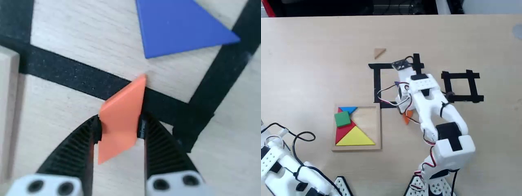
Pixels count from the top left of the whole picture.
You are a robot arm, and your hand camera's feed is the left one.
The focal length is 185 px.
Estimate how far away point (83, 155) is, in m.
0.092
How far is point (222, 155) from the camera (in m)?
0.135
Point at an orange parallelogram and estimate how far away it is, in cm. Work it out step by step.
Position in the image: (122, 110)
Edge pixels: (98, 114), (138, 122)
Apparent size = sqrt((138 - 98)^2 + (122 - 114)^2) = 41 px
Real size: about 2.6 cm
Distance from the camera = focal length * real size / apparent size = 185 * 2.6 / 41 = 11.7 cm
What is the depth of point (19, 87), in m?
0.118
